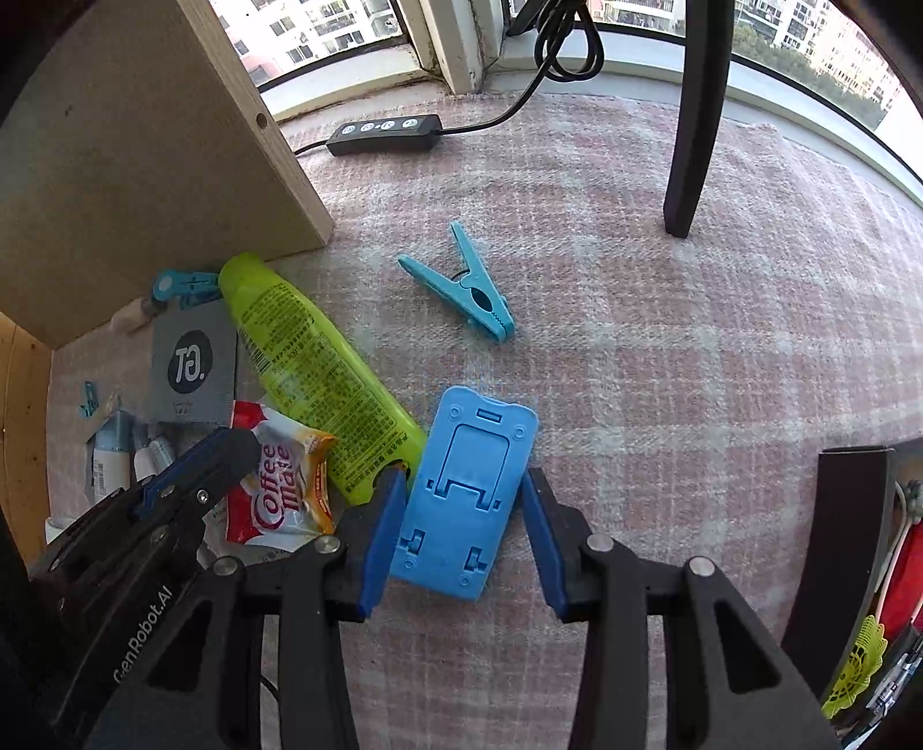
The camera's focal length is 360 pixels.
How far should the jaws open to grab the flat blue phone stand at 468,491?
3.6 cm.
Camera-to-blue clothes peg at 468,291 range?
12.9 cm.
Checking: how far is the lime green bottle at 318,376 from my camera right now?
13.7 cm.
